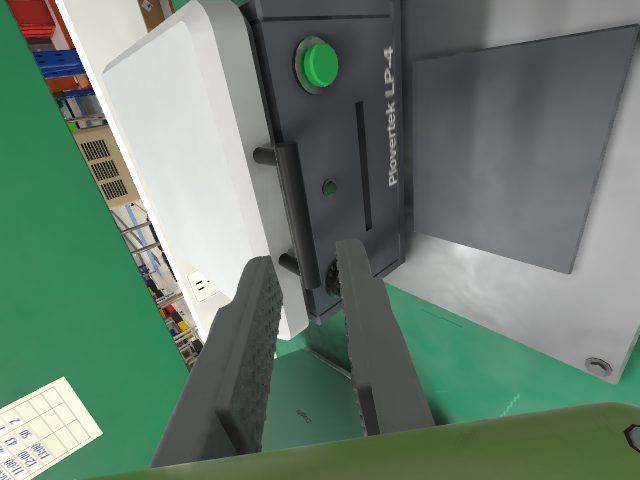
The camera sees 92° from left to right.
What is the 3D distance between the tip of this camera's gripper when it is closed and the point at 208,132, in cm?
9.3

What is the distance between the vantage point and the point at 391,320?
7.9 cm

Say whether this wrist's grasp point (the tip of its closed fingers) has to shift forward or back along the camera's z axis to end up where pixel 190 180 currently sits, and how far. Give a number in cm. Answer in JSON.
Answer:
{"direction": "forward", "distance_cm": 9.0}

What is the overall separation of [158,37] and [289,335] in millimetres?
206

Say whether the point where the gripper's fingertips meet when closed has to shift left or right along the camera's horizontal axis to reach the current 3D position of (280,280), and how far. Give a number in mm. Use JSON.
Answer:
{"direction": "left", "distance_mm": 22}

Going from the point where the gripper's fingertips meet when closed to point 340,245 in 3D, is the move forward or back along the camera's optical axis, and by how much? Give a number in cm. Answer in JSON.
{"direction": "back", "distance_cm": 2.3}

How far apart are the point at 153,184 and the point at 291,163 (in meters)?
0.251

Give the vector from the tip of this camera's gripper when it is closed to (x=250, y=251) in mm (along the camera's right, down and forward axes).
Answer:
(-40, 1, 56)

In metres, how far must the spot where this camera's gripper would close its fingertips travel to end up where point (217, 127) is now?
0.085

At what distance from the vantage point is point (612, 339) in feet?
0.675

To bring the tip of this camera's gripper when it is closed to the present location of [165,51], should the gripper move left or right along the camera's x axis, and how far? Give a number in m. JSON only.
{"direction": "left", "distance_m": 0.081}

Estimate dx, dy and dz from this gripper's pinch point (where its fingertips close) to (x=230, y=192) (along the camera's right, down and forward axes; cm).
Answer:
(-4.9, -3.5, 4.1)

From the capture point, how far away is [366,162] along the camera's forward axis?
0.239m

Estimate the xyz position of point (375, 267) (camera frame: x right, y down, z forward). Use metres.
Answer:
(0.051, 0.025, 0.284)

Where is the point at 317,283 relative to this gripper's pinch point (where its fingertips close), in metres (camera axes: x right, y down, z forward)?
(0.004, 0.019, 0.042)

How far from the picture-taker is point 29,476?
508 millimetres

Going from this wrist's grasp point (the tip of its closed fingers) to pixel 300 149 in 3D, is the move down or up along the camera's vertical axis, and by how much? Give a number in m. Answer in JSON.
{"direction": "up", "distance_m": 0.063}

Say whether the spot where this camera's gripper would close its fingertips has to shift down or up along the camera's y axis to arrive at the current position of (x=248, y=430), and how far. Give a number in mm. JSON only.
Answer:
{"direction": "down", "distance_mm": 38}

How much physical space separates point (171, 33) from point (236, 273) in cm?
15.8

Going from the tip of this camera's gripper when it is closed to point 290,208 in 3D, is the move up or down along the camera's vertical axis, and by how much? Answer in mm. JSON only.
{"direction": "up", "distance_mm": 23}
